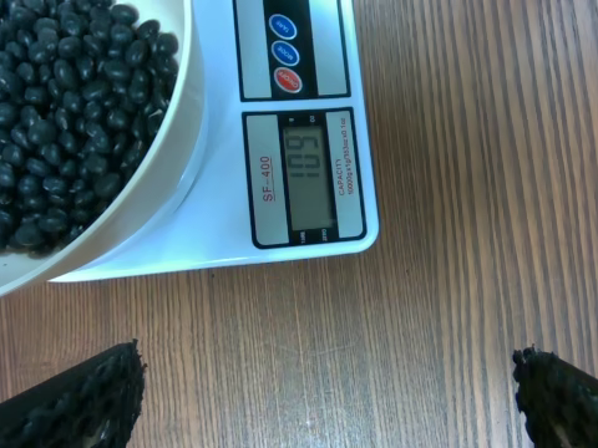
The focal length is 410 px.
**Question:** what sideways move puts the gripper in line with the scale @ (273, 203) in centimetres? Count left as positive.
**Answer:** 3.2

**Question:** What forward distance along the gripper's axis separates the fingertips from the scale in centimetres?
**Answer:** 11.2

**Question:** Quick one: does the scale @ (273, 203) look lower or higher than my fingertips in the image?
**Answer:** higher

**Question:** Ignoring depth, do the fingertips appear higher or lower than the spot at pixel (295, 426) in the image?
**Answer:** higher

